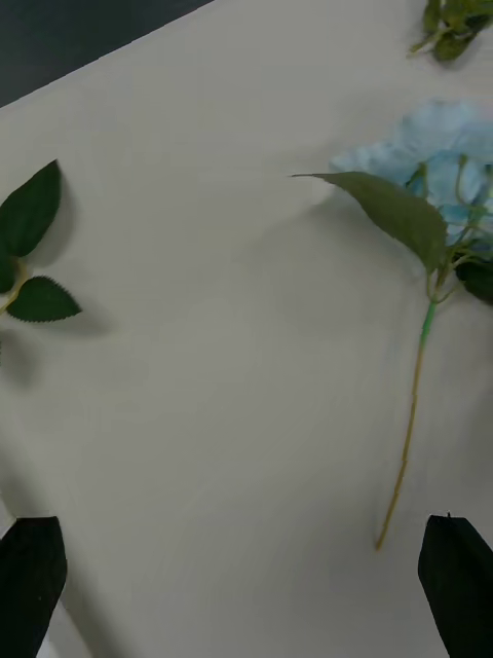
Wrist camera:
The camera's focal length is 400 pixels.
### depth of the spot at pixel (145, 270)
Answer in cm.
28.1

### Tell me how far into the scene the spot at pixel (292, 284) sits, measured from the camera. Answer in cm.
29.0

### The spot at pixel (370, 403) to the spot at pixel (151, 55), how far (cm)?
30.7

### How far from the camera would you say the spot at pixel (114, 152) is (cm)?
29.0

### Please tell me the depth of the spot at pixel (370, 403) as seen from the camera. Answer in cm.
28.4

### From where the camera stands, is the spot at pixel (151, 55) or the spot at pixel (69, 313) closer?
spot at pixel (69, 313)

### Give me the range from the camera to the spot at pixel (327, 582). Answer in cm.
26.7

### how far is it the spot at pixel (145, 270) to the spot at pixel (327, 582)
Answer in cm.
24.5

